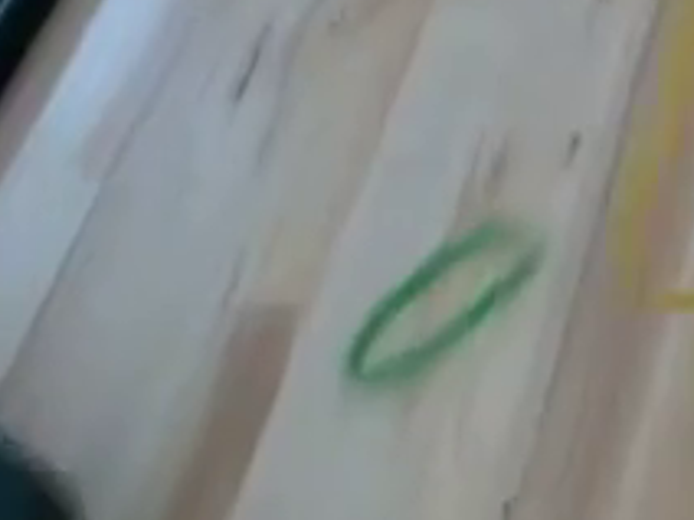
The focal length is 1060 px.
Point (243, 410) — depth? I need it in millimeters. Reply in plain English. The distance from the camera to point (243, 410) is 373 mm.
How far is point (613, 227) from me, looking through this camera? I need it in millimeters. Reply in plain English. Relative to the camera, point (613, 227) sits at a depth of 340 mm.
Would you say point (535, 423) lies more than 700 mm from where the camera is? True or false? false
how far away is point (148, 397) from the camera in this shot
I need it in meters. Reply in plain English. From the viewpoint of this photo, point (148, 397) is 0.400 m away.
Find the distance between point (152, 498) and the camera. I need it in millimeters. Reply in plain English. Point (152, 498) is at a depth of 372 mm.
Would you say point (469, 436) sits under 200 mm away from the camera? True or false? false
